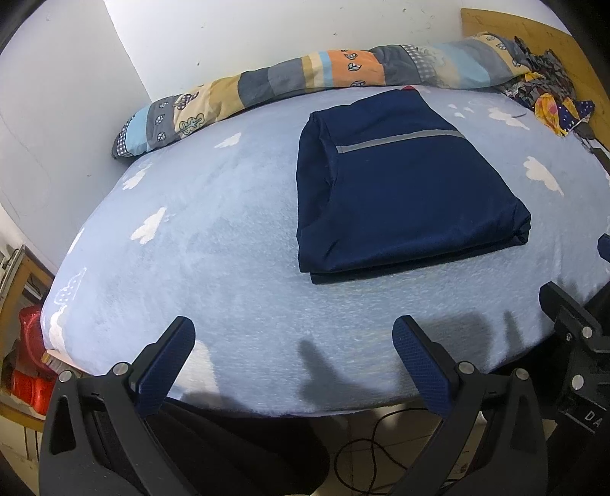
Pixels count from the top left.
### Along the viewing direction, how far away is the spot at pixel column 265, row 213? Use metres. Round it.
Looks like 0.29 metres.

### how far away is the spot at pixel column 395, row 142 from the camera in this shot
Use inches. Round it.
Around 10 inches.

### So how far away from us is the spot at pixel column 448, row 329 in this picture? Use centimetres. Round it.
That's 16 centimetres.

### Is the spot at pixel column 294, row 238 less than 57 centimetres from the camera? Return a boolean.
true

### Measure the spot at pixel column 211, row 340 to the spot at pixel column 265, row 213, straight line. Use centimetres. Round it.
My estimate is 16 centimetres.

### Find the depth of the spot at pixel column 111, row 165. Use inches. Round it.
Estimated at 29 inches.

